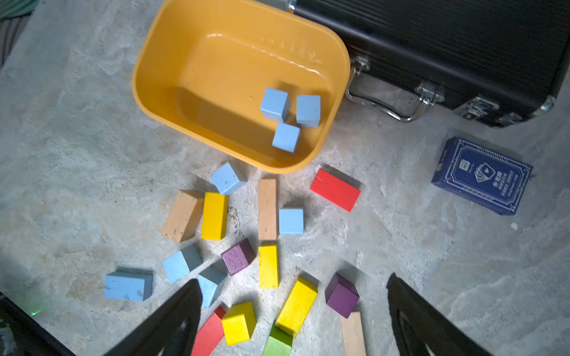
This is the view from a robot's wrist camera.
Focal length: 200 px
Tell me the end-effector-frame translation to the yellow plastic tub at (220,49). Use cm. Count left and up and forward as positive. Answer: (10.6, 11.2, 28.1)
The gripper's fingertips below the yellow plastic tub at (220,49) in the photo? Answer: yes
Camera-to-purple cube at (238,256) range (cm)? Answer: 25.0
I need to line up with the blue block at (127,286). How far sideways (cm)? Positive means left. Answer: 22.6
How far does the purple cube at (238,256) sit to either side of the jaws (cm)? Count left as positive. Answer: 6.5
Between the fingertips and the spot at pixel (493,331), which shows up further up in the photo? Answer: the fingertips
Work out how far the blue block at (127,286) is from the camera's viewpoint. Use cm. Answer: 27.6
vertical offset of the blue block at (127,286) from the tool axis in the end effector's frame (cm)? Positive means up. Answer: -16.3
